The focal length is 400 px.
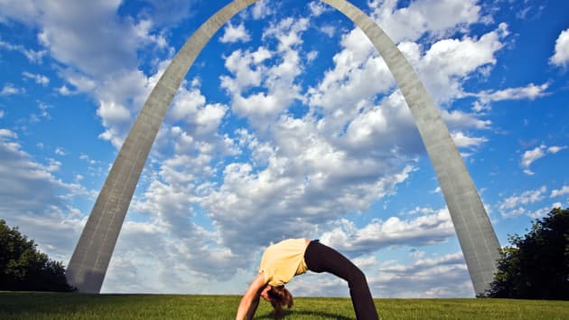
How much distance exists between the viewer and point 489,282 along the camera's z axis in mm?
23359

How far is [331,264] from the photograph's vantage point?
4633 millimetres

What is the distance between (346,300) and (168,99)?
895 inches

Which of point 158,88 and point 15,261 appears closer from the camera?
point 15,261

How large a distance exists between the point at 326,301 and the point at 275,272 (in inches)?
335

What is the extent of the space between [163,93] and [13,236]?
546 inches

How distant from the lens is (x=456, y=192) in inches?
1017

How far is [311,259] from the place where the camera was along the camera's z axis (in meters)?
4.68

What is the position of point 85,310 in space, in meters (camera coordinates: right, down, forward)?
(-4.16, 3.14, 8.36)

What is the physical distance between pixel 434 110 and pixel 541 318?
21485 mm

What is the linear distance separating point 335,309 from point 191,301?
443 cm

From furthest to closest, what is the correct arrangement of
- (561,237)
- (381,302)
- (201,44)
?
(201,44) → (561,237) → (381,302)

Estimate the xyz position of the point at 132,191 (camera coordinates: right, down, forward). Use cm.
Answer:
(-1094, 224, 2878)

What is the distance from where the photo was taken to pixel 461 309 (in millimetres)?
10172

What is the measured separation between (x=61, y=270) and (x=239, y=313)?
24773 mm

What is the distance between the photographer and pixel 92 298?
12.3m

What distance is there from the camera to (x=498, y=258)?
23188 mm

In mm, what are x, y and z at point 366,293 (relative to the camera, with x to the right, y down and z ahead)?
(937, 1527, 4590)

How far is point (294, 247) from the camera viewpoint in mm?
4730

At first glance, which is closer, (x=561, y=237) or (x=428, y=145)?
(x=561, y=237)

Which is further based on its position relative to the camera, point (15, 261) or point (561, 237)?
point (15, 261)

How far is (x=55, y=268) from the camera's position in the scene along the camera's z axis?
80.4 ft

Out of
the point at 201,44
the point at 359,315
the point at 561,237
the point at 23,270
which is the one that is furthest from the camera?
the point at 201,44
